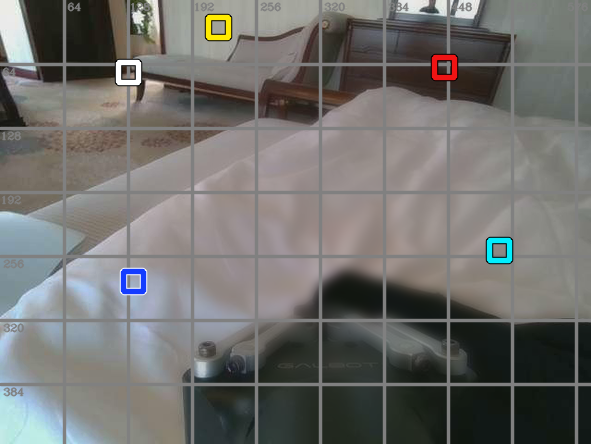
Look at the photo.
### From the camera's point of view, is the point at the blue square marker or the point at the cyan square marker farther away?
point at the cyan square marker

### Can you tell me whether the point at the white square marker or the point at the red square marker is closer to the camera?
point at the red square marker

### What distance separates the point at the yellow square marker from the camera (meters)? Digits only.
3.51

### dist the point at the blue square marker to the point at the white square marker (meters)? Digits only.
4.94

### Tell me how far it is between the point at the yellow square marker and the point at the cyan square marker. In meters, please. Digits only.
3.78

